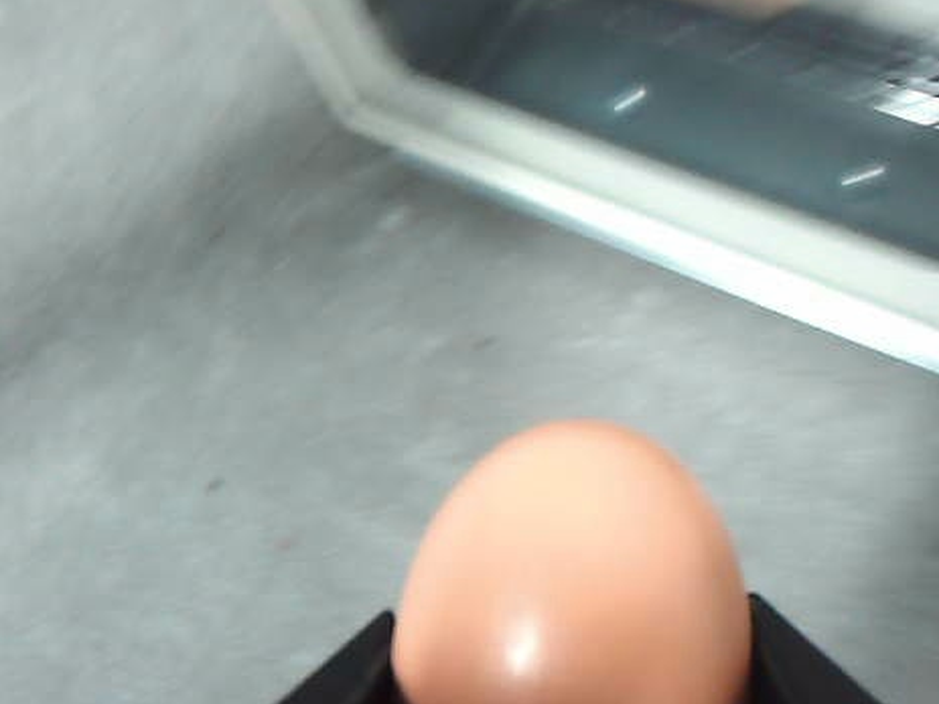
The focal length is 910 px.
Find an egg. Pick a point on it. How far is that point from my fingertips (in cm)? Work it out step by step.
Where the fingertips would meet: pixel (573, 632), depth ≈ 12.3 cm
Egg: pixel (574, 627), depth ≈ 9.3 cm
Forward = object depth − fingertip depth = 9.3 − 12.3 = -3.0 cm
Right of the fingertips ≈ 0.0 cm
Down from the fingertips ≈ -0.8 cm
Distance = √(forward² + right² + down²) = √((-3.0)² + 0.0² + (-0.8)²) = 3.1 cm
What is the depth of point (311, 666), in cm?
33.8
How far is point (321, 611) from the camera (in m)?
0.35
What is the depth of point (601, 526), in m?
0.10
